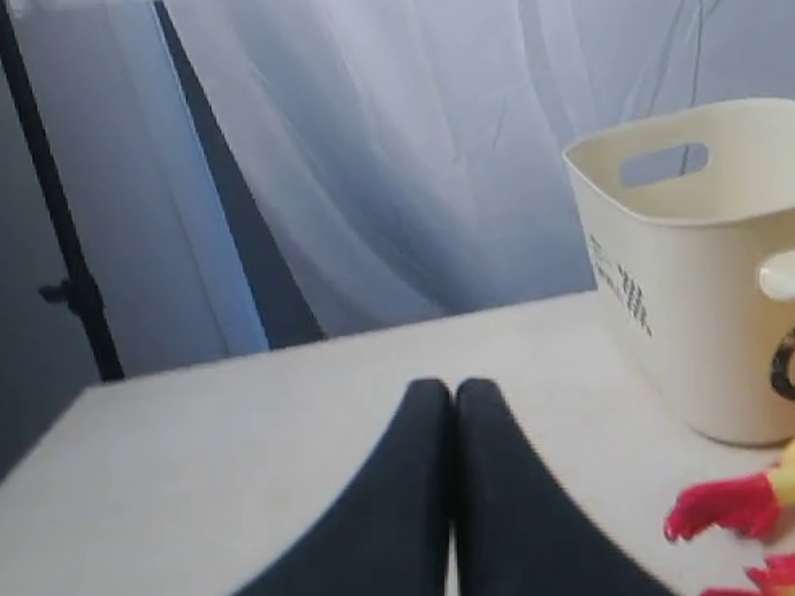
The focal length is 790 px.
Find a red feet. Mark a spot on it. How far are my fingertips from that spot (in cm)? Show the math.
Where the fingertips would meet: pixel (458, 434), depth ~ 12.0 cm
Red feet: pixel (737, 504), depth ~ 31.3 cm
Ahead = object depth - fingertip depth = 31.3 - 12.0 = 19.3 cm
Right of the fingertips ~ 11.2 cm
Down from the fingertips ~ 7.8 cm
Total distance = sqrt(ahead**2 + right**2 + down**2) = sqrt(19.3**2 + 11.2**2 + 7.8**2) = 23.6 cm
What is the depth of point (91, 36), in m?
0.96
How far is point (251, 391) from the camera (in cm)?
67.0
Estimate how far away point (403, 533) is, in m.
0.07
